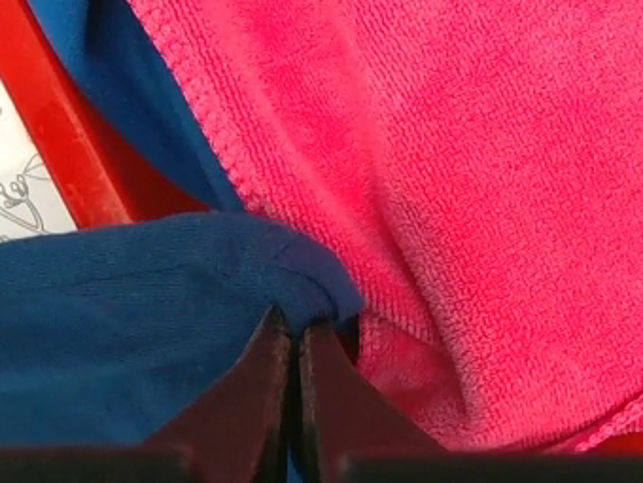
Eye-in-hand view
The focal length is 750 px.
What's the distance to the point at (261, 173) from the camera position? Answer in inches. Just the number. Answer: 6.3
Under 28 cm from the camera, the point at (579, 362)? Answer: yes
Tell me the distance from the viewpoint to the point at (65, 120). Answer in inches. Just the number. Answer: 6.6
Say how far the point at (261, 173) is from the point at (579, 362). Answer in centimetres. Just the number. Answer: 8.1
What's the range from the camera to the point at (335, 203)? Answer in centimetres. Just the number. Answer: 17.0
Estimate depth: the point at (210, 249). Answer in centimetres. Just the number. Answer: 14.9
